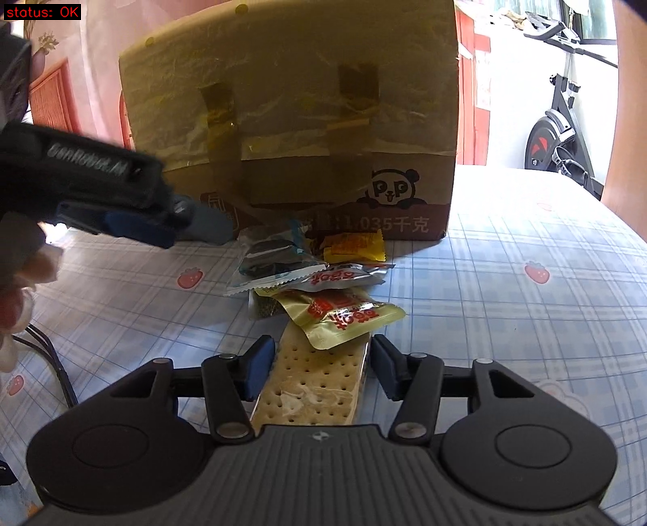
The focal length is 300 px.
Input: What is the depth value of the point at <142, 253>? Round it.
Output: 29 cm
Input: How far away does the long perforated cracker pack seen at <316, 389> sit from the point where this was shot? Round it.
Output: 12 cm
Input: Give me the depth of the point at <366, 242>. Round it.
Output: 24 cm
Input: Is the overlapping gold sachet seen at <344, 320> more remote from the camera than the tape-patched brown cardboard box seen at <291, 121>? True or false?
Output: False
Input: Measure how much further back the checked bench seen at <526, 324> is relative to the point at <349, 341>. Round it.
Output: 3 cm
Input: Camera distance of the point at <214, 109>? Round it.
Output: 21 cm
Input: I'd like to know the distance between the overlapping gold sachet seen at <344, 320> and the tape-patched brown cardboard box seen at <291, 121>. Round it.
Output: 15 cm
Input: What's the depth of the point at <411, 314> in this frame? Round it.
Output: 19 cm
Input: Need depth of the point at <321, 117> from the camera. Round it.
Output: 20 cm
